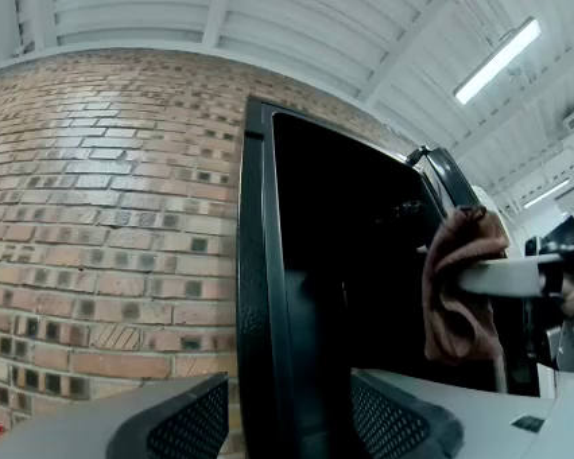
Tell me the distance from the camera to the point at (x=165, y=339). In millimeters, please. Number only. 352
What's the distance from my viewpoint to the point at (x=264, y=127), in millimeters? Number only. 229
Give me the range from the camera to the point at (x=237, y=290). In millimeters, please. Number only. 122
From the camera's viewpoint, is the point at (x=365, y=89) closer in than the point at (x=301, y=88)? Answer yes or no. no
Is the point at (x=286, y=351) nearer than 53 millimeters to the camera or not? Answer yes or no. no
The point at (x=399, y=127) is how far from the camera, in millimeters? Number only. 2001
